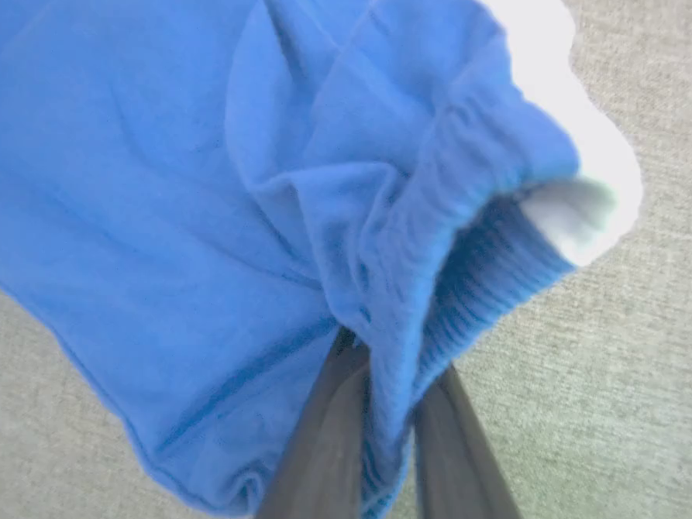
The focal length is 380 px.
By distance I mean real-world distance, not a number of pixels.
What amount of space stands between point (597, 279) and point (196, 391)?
0.115 meters

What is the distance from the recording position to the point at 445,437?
0.206 feet

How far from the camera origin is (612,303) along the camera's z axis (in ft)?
0.321

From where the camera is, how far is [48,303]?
0.125 meters

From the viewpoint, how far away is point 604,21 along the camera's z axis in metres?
0.111

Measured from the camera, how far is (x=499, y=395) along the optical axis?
10.1 cm

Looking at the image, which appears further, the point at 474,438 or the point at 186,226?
the point at 186,226

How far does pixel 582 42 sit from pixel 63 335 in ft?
0.602

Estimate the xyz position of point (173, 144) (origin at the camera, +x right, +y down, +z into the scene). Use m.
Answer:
(-0.053, -0.036, 0.123)

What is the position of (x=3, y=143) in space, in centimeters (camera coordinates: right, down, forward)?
(-11.9, -4.0, 13.8)

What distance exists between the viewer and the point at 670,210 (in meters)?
0.098

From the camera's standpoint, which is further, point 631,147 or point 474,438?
point 631,147

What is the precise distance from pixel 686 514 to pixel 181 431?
5.38 inches

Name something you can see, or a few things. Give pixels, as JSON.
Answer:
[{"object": "gathered elastic waistband", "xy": [451, 218]}]

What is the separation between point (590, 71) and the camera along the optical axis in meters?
0.109

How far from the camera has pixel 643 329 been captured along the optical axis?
95 mm

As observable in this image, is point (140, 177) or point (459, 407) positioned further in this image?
point (140, 177)

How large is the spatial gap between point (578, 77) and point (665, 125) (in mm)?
28
